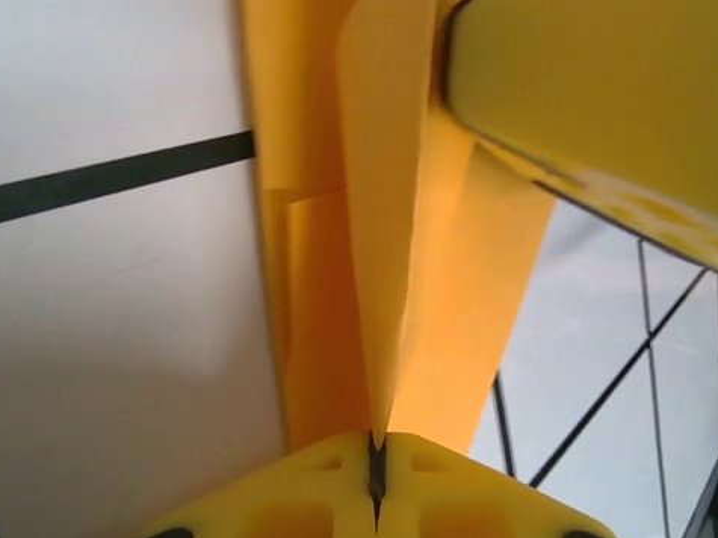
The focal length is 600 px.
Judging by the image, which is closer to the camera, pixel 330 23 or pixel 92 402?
pixel 92 402

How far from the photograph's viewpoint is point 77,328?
7.2 centimetres

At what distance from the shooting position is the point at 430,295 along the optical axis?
0.12 m

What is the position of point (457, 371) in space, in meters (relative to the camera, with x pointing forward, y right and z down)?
(0.124, 0.020, 0.021)

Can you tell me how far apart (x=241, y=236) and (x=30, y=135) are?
0.100 feet

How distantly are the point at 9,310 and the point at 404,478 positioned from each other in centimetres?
5.0

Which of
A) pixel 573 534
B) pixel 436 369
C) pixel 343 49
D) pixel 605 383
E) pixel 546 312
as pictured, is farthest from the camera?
pixel 605 383

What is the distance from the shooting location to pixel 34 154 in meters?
0.07

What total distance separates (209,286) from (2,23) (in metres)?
0.04

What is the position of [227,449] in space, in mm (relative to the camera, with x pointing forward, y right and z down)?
(88, -19, 26)

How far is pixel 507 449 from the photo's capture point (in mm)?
145

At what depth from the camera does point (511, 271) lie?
5.02 inches

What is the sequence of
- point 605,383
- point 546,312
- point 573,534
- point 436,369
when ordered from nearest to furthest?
point 573,534, point 436,369, point 546,312, point 605,383

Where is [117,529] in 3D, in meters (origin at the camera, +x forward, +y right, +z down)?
(0.077, -0.031, 0.033)

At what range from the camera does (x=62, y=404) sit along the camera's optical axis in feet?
0.23

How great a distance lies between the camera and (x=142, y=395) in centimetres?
7.8

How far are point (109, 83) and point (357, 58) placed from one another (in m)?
0.03

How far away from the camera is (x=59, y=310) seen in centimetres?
7.0

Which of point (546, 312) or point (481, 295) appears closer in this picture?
point (481, 295)

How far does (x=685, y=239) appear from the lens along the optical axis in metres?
0.08

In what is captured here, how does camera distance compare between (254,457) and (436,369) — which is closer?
(254,457)

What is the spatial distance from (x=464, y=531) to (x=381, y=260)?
0.117ft
